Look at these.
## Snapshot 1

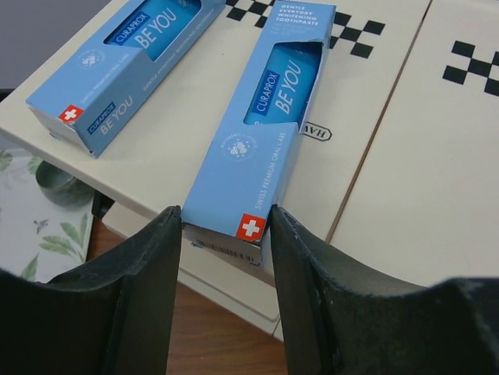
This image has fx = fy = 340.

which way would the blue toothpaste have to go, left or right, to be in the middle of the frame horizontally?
right
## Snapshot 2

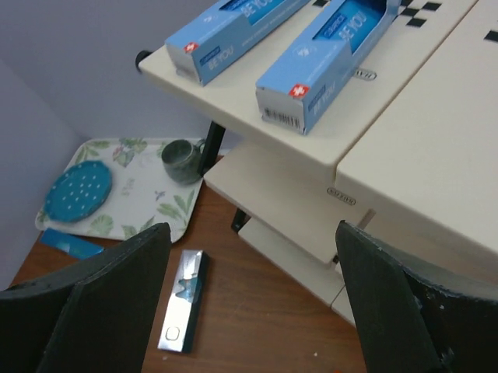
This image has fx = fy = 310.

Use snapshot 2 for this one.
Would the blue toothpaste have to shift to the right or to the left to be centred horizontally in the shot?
left
